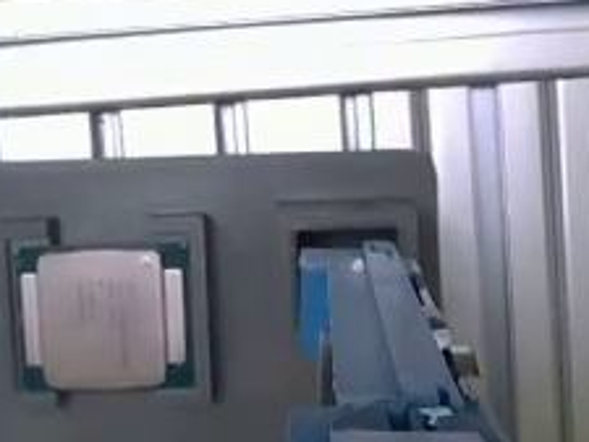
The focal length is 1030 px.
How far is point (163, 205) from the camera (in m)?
0.32
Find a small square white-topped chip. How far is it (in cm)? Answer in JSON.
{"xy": [98, 296], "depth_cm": 30.8}
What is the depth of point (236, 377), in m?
0.32
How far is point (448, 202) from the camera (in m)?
0.33
